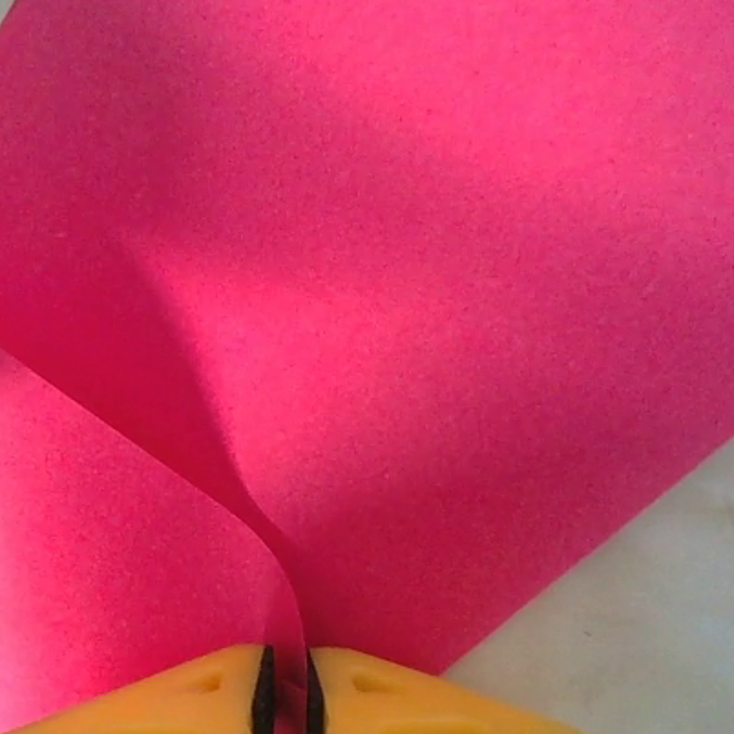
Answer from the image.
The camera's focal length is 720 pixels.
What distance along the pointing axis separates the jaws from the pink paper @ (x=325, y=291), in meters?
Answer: Looking down the gripper's axis, the fingertips are behind the pink paper @ (x=325, y=291) by 0.012 m.
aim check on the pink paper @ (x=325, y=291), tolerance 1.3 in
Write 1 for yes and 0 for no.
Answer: 0
